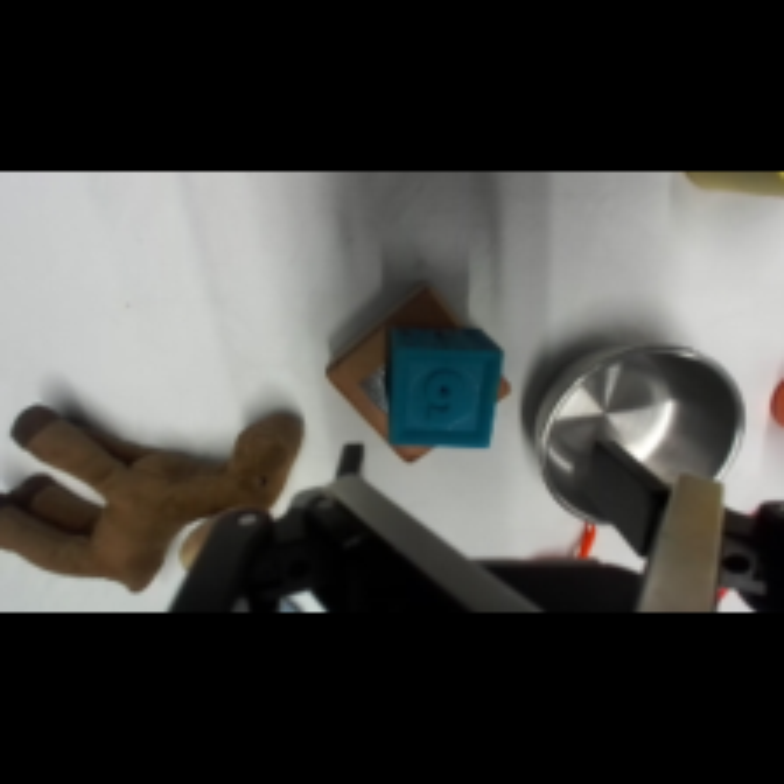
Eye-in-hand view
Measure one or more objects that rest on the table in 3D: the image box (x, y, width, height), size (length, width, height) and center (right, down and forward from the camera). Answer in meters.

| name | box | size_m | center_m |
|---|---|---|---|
| stainless steel bowl | [536, 346, 210, 179] | [0.126, 0.121, 0.049] | [0.162, 0.021, 0.298] |

